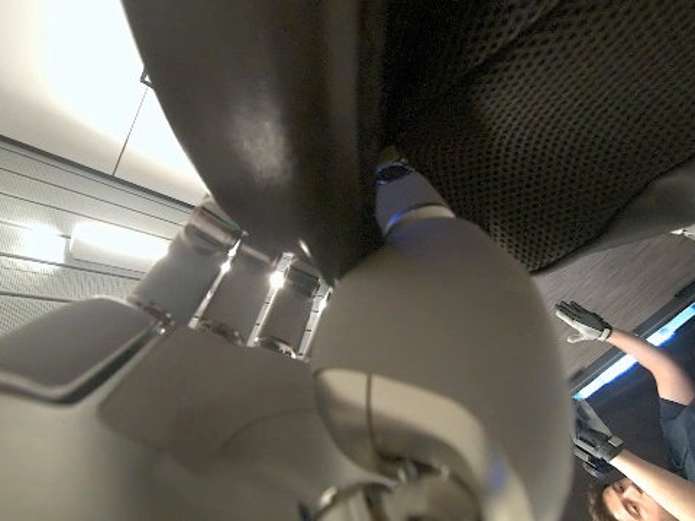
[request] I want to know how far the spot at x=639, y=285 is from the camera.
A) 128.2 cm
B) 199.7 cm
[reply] B
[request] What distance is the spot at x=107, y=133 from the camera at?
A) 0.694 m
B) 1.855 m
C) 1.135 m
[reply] B
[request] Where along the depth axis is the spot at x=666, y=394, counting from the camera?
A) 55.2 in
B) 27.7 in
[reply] A
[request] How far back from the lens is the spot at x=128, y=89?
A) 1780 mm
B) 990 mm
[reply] A
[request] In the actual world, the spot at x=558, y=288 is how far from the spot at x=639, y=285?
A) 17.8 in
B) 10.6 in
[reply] A
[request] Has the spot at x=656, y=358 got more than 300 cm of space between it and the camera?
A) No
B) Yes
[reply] A
